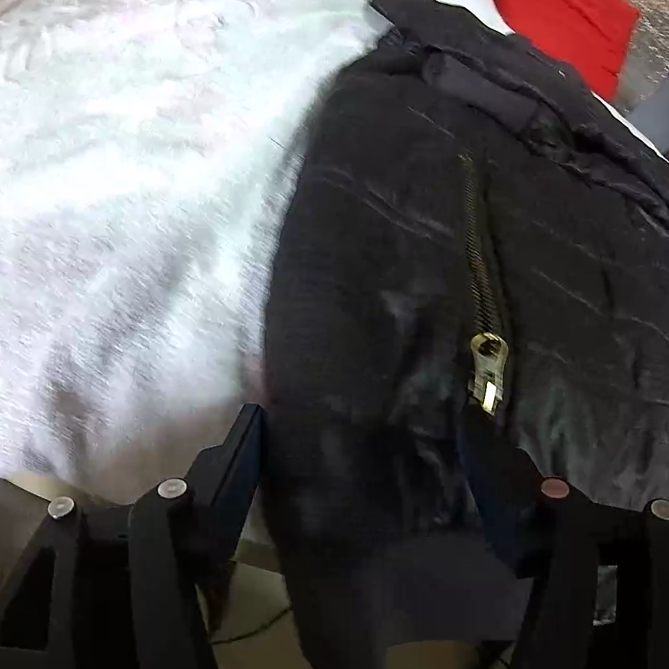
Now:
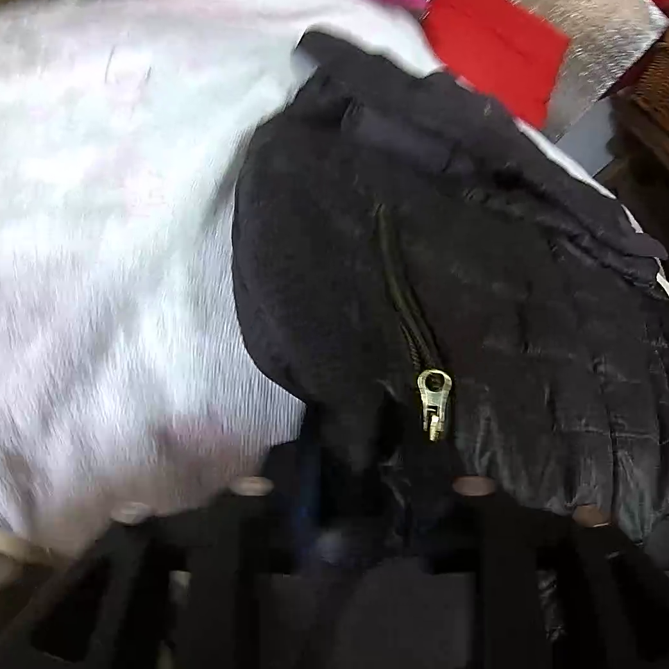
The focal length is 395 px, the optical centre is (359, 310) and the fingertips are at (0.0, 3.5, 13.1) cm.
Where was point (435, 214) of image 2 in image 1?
[521, 167]
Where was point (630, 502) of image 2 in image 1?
out of view
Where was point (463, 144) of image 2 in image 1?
[546, 101]
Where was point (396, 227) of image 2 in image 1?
[483, 170]
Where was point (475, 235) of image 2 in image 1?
[559, 193]
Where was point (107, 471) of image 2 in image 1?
[172, 409]
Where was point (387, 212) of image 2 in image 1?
[474, 155]
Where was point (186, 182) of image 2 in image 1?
[268, 118]
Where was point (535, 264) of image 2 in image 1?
[616, 229]
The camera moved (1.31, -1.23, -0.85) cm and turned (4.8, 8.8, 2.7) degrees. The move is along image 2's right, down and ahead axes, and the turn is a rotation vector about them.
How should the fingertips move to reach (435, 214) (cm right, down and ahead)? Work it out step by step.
Match in image 1: (521, 167)
Lens distortion: too large to triangulate
Depth by eye: about 24.7 cm
Right of the camera: about 4.9 cm
Down from the camera: about -6.2 cm
Offset = (right, down, depth) - fingertips = (4.9, -6.2, 24.7) - (0.0, 3.5, 13.1) = (4.9, -9.7, 11.6) cm
Would closing now pinch that exact spot? no
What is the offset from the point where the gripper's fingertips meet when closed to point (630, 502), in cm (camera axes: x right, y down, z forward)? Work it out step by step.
Match in image 1: out of view, so can't triangulate
Depth by eye: about 17.5 cm
Right of the camera: about 16.3 cm
Down from the camera: about 11.6 cm
Offset = (right, down, depth) - fingertips = (16.3, 11.6, 17.5) - (0.0, 3.5, 13.1) = (16.3, 8.1, 4.4) cm
Would closing now pinch that exact spot? no
